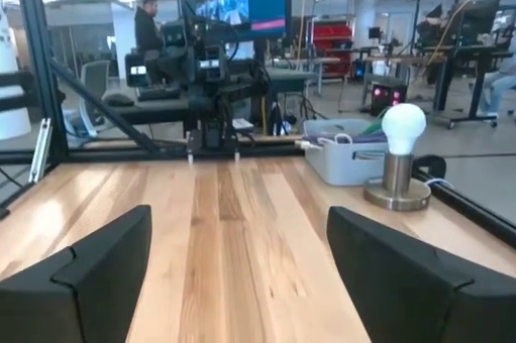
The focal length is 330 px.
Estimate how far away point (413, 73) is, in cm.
480.7
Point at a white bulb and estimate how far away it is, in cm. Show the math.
Position in the image: (405, 119)
Opposite edges: (403, 104), (403, 154)
Apparent span = 154 - 104 = 50 px
True span ≈ 7.7 cm
Depth = focal length · true span / apparent span = 330 · 7.7 / 50 = 50.8 cm
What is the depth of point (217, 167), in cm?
71.1
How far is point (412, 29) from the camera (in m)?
4.588
